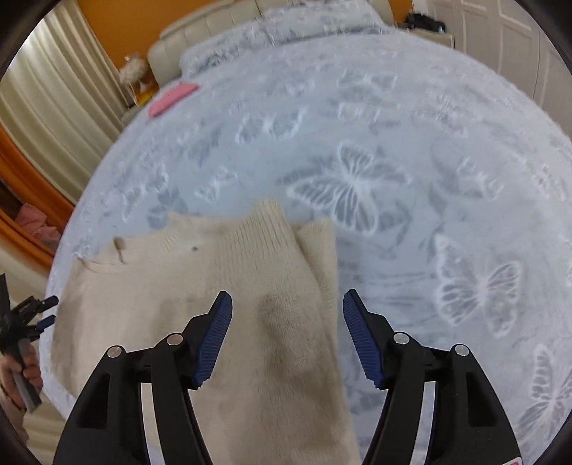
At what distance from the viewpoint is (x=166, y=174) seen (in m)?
0.376

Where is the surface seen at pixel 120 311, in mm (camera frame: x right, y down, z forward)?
(-201, 84, 201)

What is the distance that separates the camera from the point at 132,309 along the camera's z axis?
0.643ft

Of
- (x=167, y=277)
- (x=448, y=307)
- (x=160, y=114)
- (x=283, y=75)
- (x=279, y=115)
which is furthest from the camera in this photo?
(x=160, y=114)

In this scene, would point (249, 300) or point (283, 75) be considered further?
point (283, 75)

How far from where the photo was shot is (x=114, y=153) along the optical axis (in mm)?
662

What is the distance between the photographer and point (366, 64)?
42.7 centimetres

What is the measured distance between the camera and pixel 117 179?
480 mm

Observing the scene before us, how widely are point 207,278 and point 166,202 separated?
8.18 inches

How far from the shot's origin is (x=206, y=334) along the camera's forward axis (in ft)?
0.254

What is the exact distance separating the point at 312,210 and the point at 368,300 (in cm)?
10.9

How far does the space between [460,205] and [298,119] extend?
11.09 inches

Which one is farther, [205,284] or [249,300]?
[205,284]

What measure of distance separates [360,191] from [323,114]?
186mm

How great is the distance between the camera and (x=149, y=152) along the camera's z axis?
0.478 m

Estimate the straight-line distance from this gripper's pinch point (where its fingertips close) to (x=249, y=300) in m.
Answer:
0.046

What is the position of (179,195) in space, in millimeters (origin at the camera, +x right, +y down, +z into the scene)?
(-173, -74, 321)

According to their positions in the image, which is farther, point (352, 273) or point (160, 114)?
point (160, 114)

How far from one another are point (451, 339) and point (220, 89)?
2.655 feet

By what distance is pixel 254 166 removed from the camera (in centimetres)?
29.8

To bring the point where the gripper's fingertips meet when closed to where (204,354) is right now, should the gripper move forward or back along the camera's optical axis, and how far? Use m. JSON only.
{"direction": "back", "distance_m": 0.059}

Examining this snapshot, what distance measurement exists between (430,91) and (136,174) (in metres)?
0.691

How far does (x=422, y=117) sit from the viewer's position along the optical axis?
266 millimetres

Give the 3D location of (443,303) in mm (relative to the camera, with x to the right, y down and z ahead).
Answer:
(132, 53, 148)

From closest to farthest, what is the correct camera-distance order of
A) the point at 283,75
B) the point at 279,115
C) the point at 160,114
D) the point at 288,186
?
the point at 288,186 → the point at 279,115 → the point at 283,75 → the point at 160,114

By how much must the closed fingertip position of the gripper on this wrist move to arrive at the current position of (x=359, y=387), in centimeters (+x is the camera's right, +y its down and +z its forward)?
(5.5, 7.6, 0.8)

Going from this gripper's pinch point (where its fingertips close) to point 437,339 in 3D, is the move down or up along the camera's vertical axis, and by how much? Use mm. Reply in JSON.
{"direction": "down", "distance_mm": 43}
